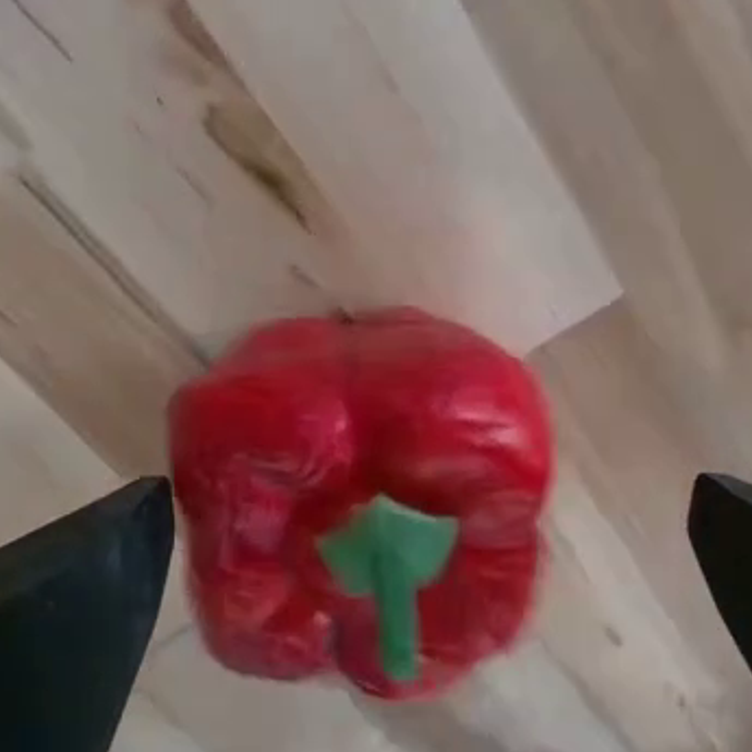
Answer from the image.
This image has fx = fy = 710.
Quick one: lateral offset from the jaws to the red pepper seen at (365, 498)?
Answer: Left: 13 mm
